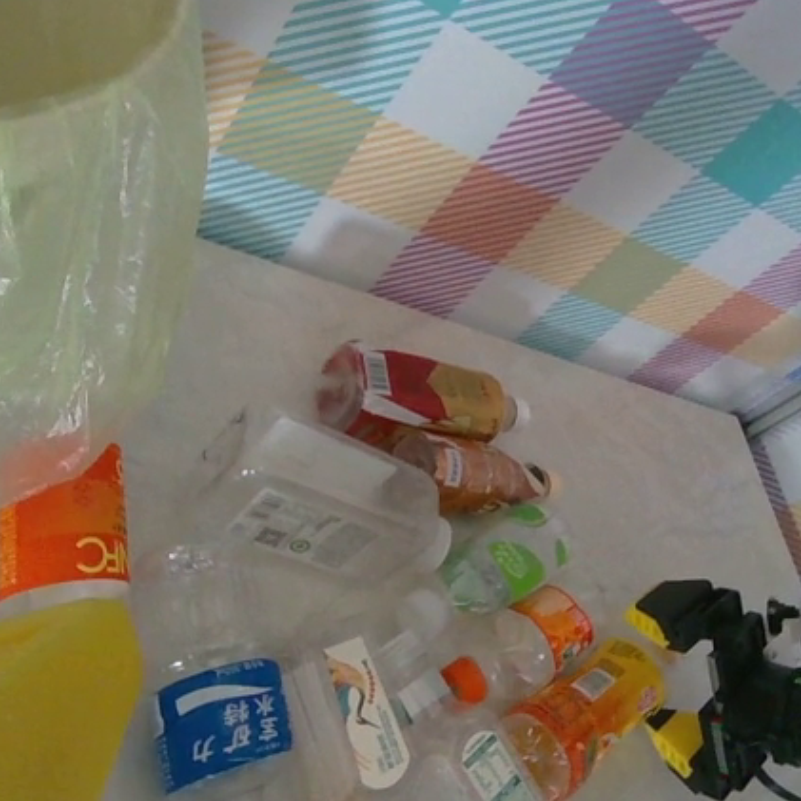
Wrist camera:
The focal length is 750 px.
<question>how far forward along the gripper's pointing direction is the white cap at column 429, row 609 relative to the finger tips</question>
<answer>293 millimeters</answer>
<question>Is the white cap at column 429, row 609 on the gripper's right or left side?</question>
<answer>Left</answer>
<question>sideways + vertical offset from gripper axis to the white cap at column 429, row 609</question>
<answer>49 millimeters left; 287 millimeters down</answer>
